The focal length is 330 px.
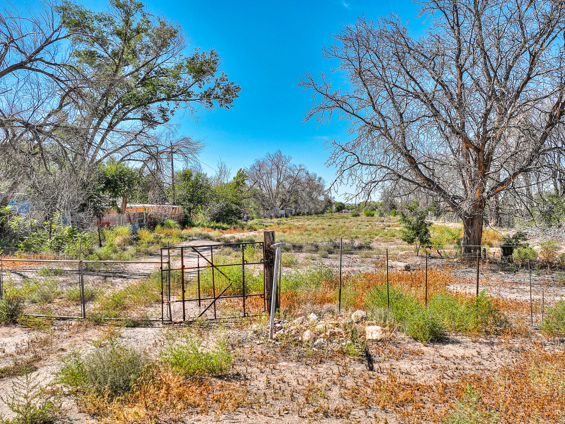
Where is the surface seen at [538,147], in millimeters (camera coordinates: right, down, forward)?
(8959, -2264, 10726)

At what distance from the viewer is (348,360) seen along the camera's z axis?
533cm

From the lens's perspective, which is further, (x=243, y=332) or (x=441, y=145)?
(x=441, y=145)

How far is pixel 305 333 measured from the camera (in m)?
6.17

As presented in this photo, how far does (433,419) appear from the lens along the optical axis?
3.58 meters

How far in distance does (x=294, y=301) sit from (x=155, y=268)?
7329 millimetres

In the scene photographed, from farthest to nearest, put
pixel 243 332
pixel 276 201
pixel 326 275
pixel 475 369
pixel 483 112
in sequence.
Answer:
1. pixel 276 201
2. pixel 483 112
3. pixel 326 275
4. pixel 243 332
5. pixel 475 369

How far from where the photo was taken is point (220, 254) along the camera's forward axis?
15952 mm

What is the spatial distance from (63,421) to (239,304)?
468cm

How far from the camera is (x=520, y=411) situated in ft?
11.8

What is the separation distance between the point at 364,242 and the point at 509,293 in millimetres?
11388

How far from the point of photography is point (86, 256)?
48.2 feet

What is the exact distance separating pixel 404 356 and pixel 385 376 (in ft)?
2.90

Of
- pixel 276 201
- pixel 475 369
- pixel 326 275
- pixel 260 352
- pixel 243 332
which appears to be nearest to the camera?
pixel 475 369

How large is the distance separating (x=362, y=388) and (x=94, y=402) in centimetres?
333

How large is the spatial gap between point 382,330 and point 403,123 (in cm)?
898

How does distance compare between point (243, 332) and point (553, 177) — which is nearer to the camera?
point (243, 332)

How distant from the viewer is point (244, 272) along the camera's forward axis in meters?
7.80

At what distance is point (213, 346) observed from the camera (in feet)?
19.1

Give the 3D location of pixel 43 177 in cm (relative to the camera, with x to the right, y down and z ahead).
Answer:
(-737, -107, 1097)

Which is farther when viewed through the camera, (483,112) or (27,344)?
(483,112)

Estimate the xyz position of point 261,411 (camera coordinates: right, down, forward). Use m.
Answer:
(-0.24, 2.40, 3.99)

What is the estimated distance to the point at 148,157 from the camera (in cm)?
1451
